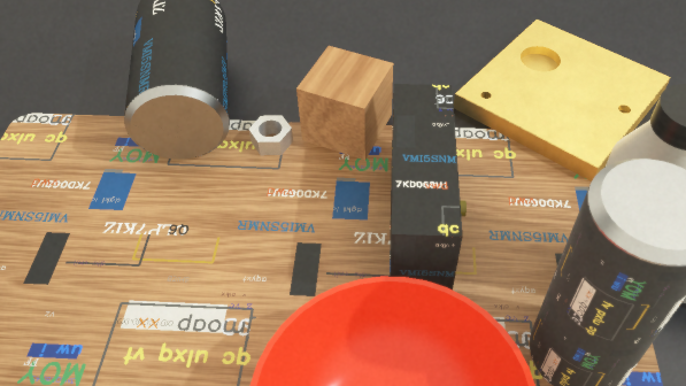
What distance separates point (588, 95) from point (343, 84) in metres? 0.180
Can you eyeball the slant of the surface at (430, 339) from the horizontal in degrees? 50
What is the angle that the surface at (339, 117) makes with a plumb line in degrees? 0
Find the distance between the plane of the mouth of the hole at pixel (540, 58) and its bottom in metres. 0.007
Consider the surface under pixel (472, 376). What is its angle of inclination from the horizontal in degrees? 49
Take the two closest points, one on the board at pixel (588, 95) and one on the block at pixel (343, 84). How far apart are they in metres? 0.046
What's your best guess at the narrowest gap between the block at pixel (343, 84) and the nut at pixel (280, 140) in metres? 0.006
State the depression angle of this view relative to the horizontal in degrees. 51
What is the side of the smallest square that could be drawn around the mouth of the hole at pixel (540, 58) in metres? 0.030
